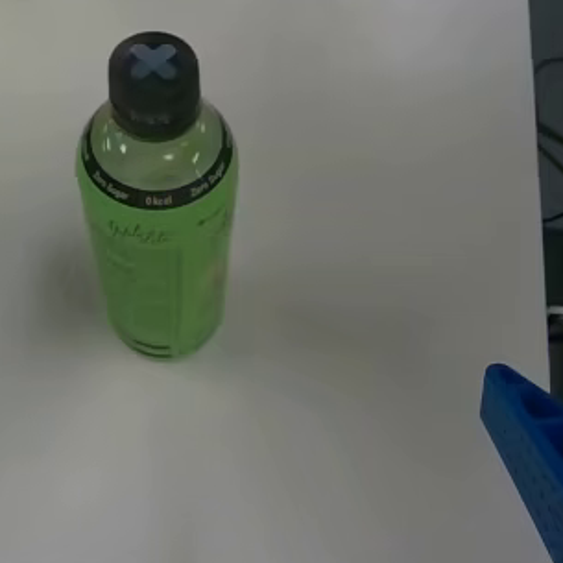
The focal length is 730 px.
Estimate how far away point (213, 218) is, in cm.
27.8
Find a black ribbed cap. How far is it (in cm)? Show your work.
Location: (152, 85)
Opposite edges: (155, 32), (155, 139)
Apparent span = 139 - 32 = 107 px
Real span ≈ 3.6 cm
Distance from the camera = focal length * real span / apparent span = 730 * 3.6 / 107 = 24.6 cm
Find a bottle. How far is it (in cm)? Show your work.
Location: (159, 183)
Opposite edges: (86, 210), (234, 179)
Apparent span = sqrt((234 - 86)^2 + (210 - 179)^2) = 151 px
Real span ≈ 5.8 cm
Distance from the camera = focal length * real span / apparent span = 730 * 5.8 / 151 = 28.0 cm
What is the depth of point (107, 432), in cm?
37.2
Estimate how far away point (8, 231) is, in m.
0.43
